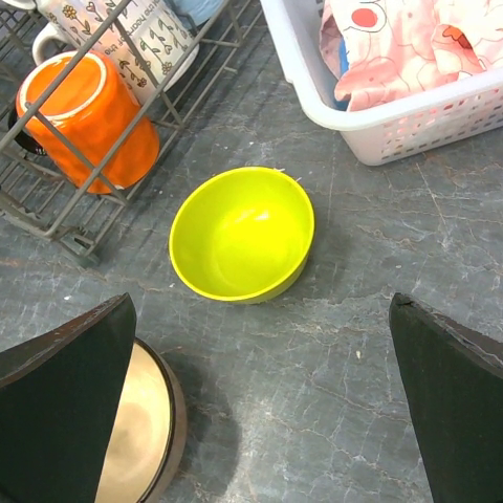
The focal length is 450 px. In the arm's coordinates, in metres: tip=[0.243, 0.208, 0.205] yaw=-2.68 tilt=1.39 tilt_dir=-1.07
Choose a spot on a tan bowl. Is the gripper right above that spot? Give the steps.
Tan bowl: pixel (138, 430)
Spot straight below the gripper: (336, 406)
Offset right in the picture ≈ -0.147 m
Offset up in the picture ≈ -0.012 m
Picture right, in the arm's axes = (cos(yaw), sin(yaw)) = (cos(-2.68), sin(-2.68)) = (-0.895, -0.445)
Picture up, in the arm's axes = (-sin(yaw), cos(yaw)) = (0.445, -0.895)
Move = offset right · picture right + offset up · picture up = -0.147 · (-0.895, -0.445) + (-0.012) · (0.445, -0.895) = (0.126, 0.076) m
New position = tip + move = (0.243, 0.208) + (0.126, 0.076) = (0.369, 0.284) m
Length of the move = √(0.126² + 0.076²) = 0.147 m
Lined up (within 0.02 m)? 0.147 ≥ 0.02, so no
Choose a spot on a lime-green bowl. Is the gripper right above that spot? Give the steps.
Lime-green bowl: pixel (243, 233)
Spot straight below the gripper: (336, 406)
Offset right in the picture ≈ -0.066 m
Offset up in the picture ≈ 0.143 m
Picture right, in the arm's axes = (cos(yaw), sin(yaw)) = (cos(-2.68), sin(-2.68)) = (-0.895, -0.445)
Picture up, in the arm's axes = (-sin(yaw), cos(yaw)) = (0.445, -0.895)
Move = offset right · picture right + offset up · picture up = -0.066 · (-0.895, -0.445) + 0.143 · (0.445, -0.895) = (0.123, -0.099) m
New position = tip + move = (0.243, 0.208) + (0.123, -0.099) = (0.366, 0.109) m
Length of the move = √(0.123² + (-0.099)²) = 0.158 m
Lined up (within 0.02 m)? 0.158 ≥ 0.02, so no
